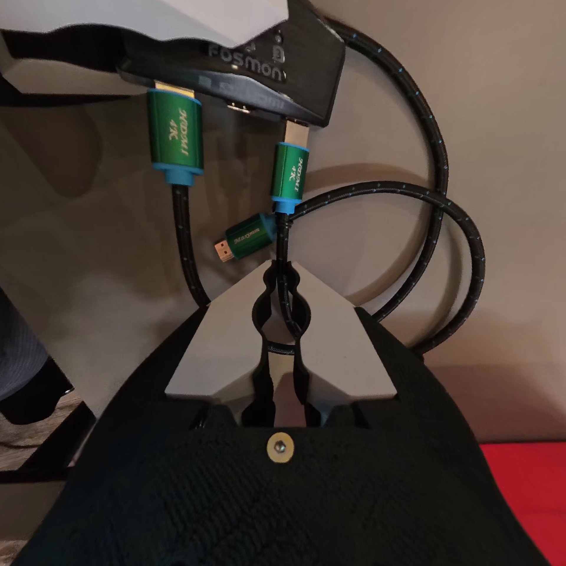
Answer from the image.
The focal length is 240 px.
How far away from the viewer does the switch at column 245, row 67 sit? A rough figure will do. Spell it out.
nine centimetres
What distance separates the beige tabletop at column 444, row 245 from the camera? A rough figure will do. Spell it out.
sixteen centimetres
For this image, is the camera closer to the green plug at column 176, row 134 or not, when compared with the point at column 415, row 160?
yes
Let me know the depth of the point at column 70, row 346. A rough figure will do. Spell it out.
eighteen centimetres
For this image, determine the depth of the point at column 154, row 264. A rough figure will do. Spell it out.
sixteen centimetres
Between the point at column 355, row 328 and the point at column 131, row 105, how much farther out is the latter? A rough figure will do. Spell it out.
five centimetres
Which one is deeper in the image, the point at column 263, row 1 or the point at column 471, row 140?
the point at column 471, row 140
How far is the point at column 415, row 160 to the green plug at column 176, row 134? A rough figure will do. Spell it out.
thirteen centimetres
